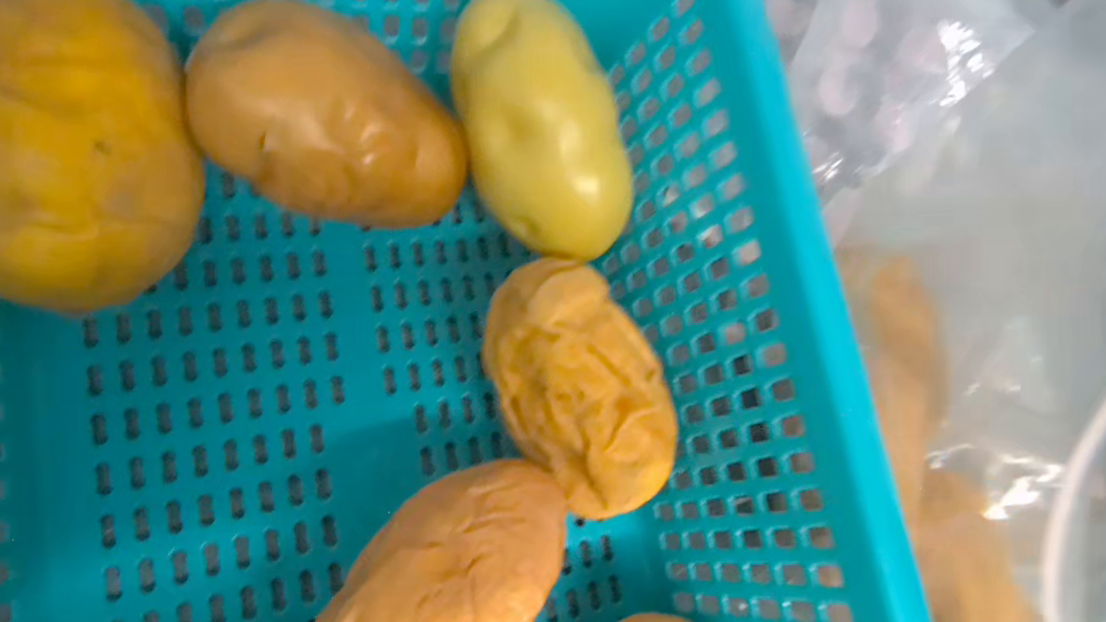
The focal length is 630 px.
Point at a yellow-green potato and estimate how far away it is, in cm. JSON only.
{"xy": [540, 116], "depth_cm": 21.0}
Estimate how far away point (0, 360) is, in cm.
19.0
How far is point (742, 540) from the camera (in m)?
0.21
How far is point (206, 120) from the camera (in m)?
0.18
